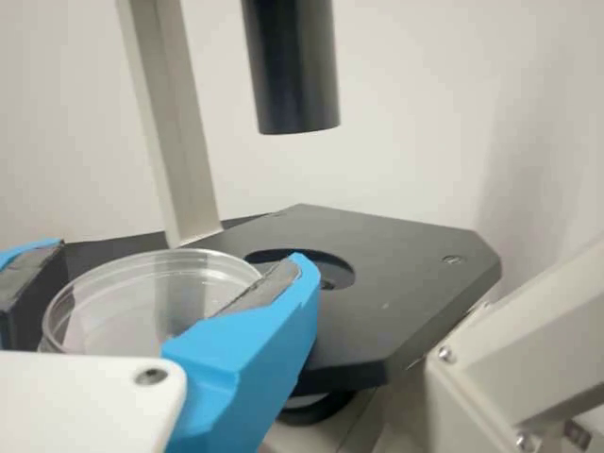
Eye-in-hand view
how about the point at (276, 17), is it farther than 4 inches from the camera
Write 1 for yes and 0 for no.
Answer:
1
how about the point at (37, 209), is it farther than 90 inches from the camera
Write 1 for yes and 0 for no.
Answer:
0
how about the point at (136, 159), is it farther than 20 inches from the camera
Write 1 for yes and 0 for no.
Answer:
1
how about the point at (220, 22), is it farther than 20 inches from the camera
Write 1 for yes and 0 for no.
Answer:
1
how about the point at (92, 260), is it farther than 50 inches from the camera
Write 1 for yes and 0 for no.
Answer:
0
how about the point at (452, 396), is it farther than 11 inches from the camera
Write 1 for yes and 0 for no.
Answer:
0
